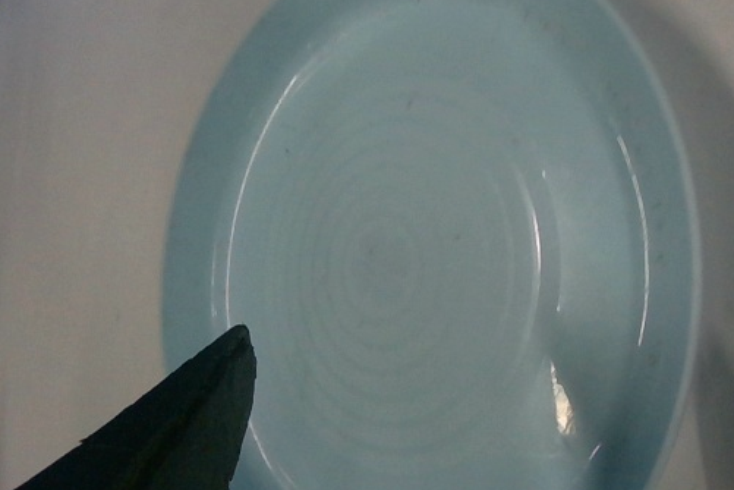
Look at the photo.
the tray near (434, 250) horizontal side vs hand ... Left.
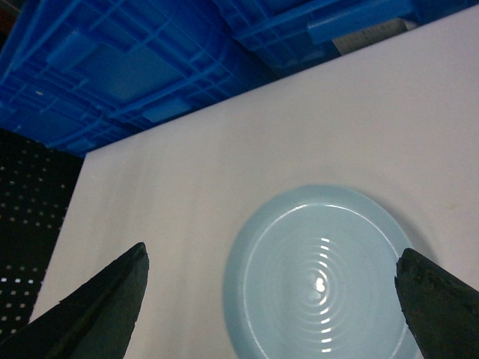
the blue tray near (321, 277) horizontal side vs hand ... Right.
